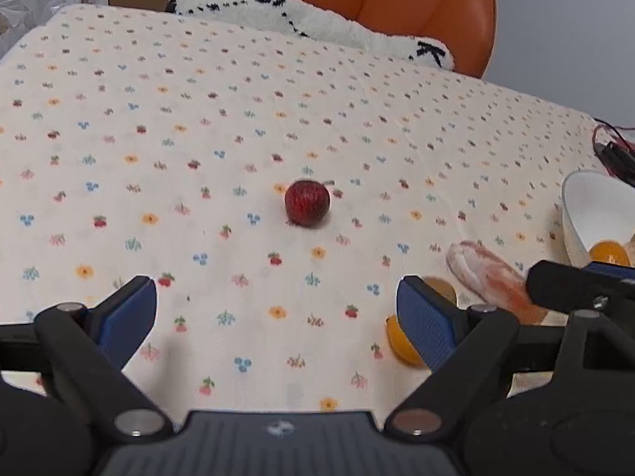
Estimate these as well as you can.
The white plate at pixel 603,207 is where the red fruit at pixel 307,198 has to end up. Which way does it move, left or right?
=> Right
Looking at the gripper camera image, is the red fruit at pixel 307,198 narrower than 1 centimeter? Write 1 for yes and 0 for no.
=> 0
